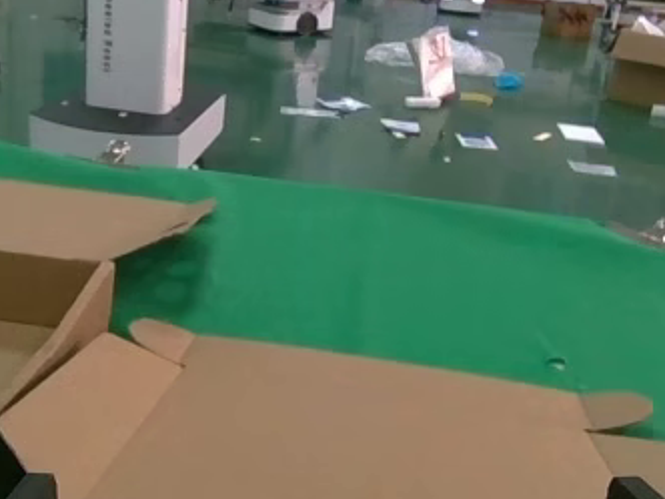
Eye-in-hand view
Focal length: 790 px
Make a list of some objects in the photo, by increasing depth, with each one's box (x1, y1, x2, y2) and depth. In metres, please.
clear plastic bag: [365, 38, 505, 78]; 4.920 m
cardboard box on floor: [541, 0, 599, 40]; 6.250 m

